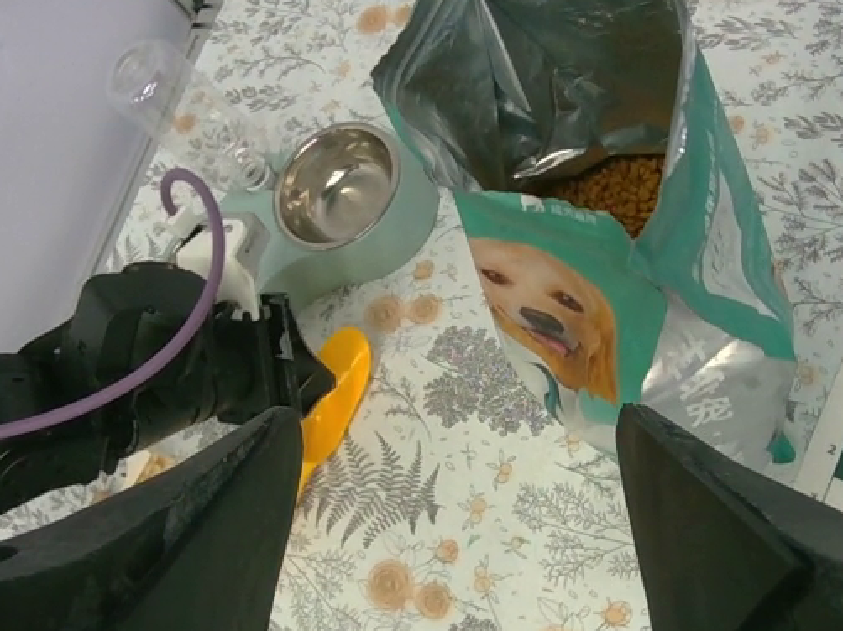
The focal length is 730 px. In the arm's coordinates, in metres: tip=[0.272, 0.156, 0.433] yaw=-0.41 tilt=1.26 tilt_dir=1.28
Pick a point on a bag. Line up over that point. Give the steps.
Bag: pixel (541, 76)
Spot straight below the gripper: (675, 556)
Error right in the image ≈ -0.011 m
Error up in the image ≈ 0.199 m
Image right, in the arm's axes = (cos(yaw), sin(yaw)) = (cos(-0.41), sin(-0.41)) = (0.917, -0.399)
Image up, in the arm's axes = (-sin(yaw), cos(yaw)) = (0.399, 0.917)
Move = error right × image right + error up × image up = -0.011 × (0.917, -0.399) + 0.199 × (0.399, 0.917) = (0.069, 0.187) m
Target = tip + move = (0.272, 0.156) + (0.069, 0.187) = (0.341, 0.343) m
Distance to move = √(0.069² + 0.187²) = 0.199 m
Lined up to begin with (within 0.02 m)? 0.199 ≥ 0.02, so no
